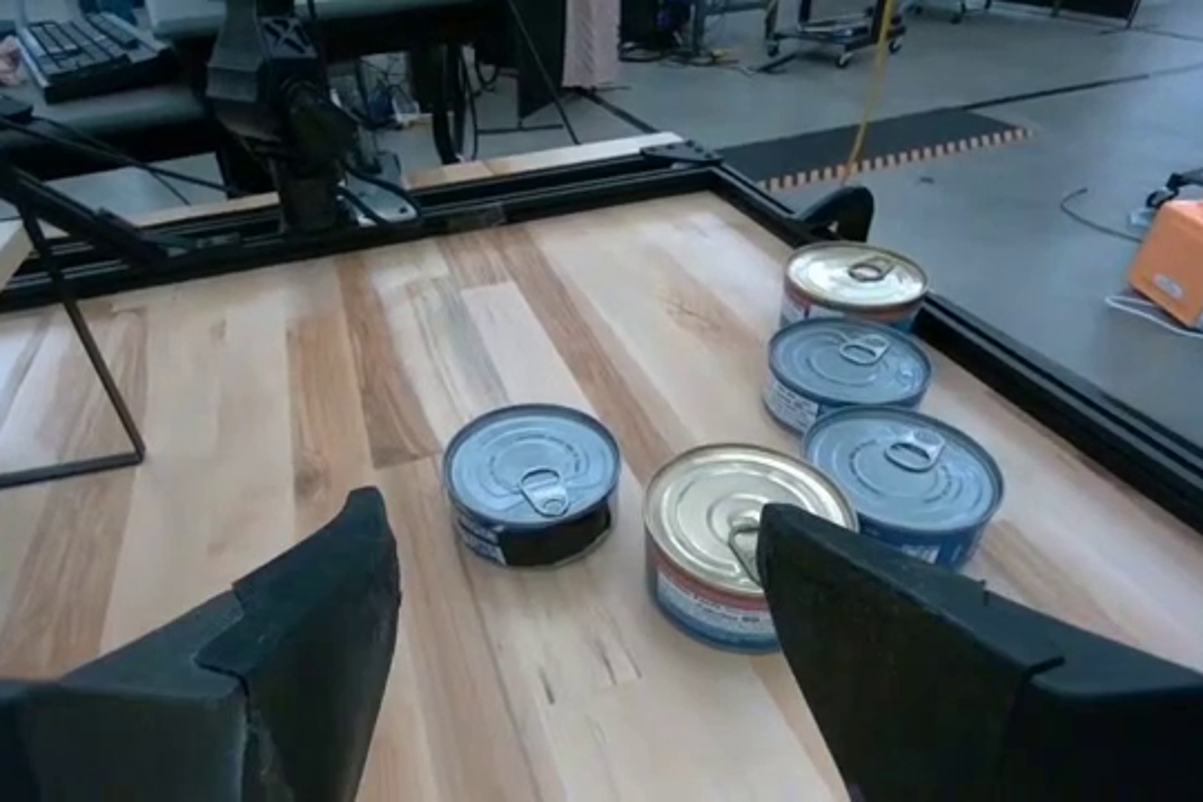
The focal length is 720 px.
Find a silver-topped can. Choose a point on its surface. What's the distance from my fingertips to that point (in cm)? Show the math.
Where the fingertips would meet: at (589, 526), depth ≈ 10.9 cm
Silver-topped can: at (849, 279), depth ≈ 45.5 cm
Ahead = object depth - fingertip depth = 45.5 - 10.9 = 34.6 cm
Right of the fingertips ≈ 19.8 cm
Down from the fingertips ≈ -9.7 cm
Distance = √(ahead² + right² + down²) = √(34.6² + 19.8² + (-9.7)²) = 41.0 cm
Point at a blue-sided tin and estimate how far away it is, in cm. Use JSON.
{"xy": [918, 477], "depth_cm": 32.4}
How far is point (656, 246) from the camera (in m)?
0.60
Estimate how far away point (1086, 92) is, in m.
3.64
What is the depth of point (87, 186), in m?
0.80
